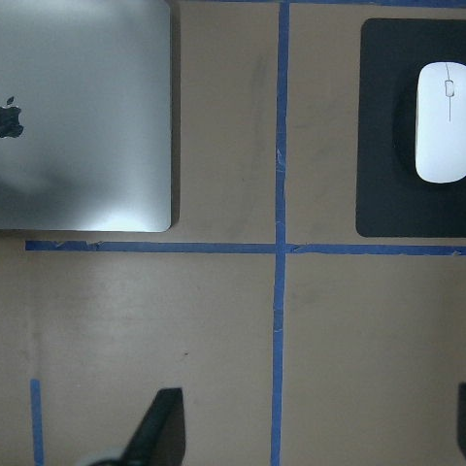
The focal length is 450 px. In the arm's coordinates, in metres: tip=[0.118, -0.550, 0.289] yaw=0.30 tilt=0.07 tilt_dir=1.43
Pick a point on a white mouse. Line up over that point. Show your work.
White mouse: pixel (448, 92)
Spot straight below the gripper: (289, 276)
Error right in the picture ≈ 0.147 m
Error up in the picture ≈ 0.170 m
Picture right, in the arm's axes = (cos(yaw), sin(yaw)) = (cos(0.30), sin(0.30)) = (0.955, 0.296)
Picture up, in the arm's axes = (-sin(yaw), cos(yaw)) = (-0.296, 0.955)
Move = error right × picture right + error up × picture up = 0.147 × (0.955, 0.296) + 0.170 × (-0.296, 0.955) = (0.090, 0.206) m
Goal = tip + move = (0.118, -0.550) + (0.090, 0.206) = (0.208, -0.344) m
Distance to move = √(0.090² + 0.206²) = 0.225 m
Lined up already (within 0.02 m)? 0.225 ≥ 0.02, so no
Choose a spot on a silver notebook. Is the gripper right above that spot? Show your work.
Silver notebook: pixel (72, 73)
Spot straight below the gripper: (289, 276)
Error right in the picture ≈ -0.199 m
Error up in the picture ≈ 0.197 m
Picture right, in the arm's axes = (cos(yaw), sin(yaw)) = (cos(0.30), sin(0.30)) = (0.955, 0.296)
Picture up, in the arm's axes = (-sin(yaw), cos(yaw)) = (-0.296, 0.955)
Move = error right × picture right + error up × picture up = -0.199 × (0.955, 0.296) + 0.197 × (-0.296, 0.955) = (-0.248, 0.129) m
Goal = tip + move = (0.118, -0.550) + (-0.248, 0.129) = (-0.130, -0.421) m
Distance to move = √((-0.248)² + 0.129²) = 0.280 m
Lined up (within 0.02 m)? 0.280 ≥ 0.02, so no
